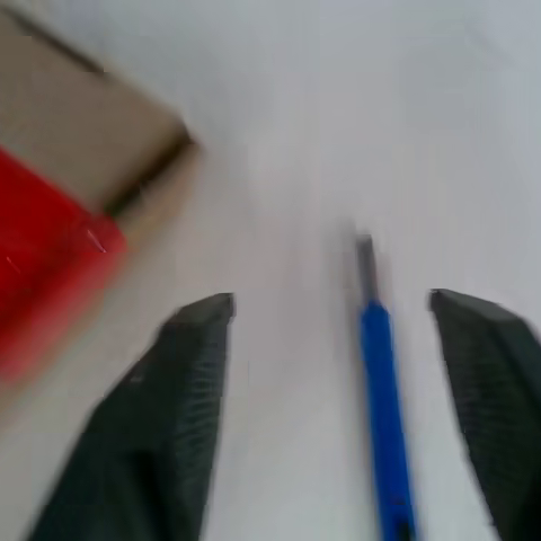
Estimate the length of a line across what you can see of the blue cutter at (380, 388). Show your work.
Real span ≈ 1.1 cm
Edges: (367, 390), (397, 386)
Span in pixels = √((397 - 367)² + (390 - 386)²) = 30 px
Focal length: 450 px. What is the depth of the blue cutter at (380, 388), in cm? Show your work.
Distance from the camera = focal length × real span / span in pixels = 450 × 1.1 / 30 = 16.5 cm
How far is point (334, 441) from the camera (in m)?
0.152
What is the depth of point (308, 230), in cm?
18.7
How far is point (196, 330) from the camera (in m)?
0.077
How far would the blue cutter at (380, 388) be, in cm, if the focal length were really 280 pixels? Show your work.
Distance from the camera = focal length × real span / span in pixels = 280 × 1.1 / 30 = 10.3 cm
